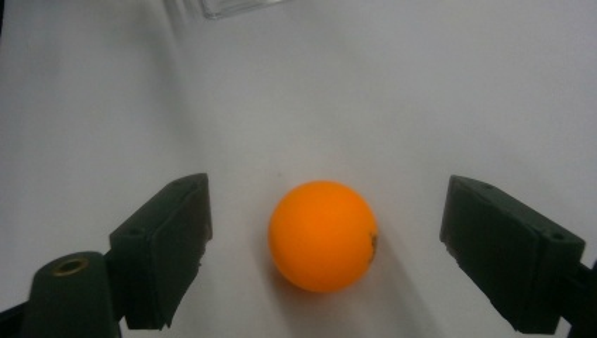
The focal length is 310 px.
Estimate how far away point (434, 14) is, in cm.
22.0
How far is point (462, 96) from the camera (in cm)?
17.9
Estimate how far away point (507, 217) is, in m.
0.072
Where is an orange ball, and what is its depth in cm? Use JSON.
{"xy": [321, 223], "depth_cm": 9.9}
